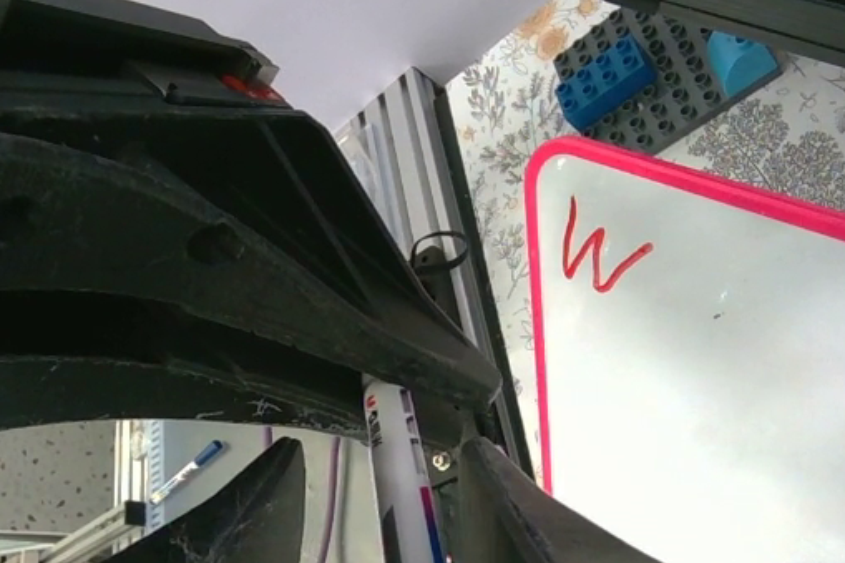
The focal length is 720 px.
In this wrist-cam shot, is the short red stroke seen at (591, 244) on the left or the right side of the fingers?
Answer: right
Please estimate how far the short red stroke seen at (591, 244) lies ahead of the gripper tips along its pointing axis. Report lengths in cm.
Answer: 11.6
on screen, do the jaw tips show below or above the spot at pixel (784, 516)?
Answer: above
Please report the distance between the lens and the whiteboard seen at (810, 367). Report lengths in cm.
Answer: 20.4
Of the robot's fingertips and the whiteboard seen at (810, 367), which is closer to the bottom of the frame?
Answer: the robot's fingertips
